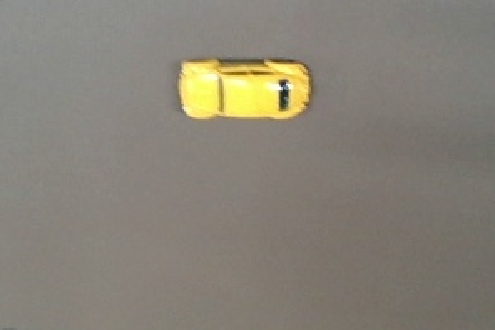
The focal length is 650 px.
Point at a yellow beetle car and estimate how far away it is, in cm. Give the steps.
Position in the image: (246, 89)
Opposite edges: (178, 89), (311, 89)
Size in pixels = 311 - 178 = 133 px
True size: about 11.0 cm
Depth = focal length * true size / size in pixels = 650 * 11.0 / 133 = 53.8 cm
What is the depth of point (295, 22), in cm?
53.0
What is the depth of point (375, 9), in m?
0.523
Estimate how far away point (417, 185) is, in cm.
56.6
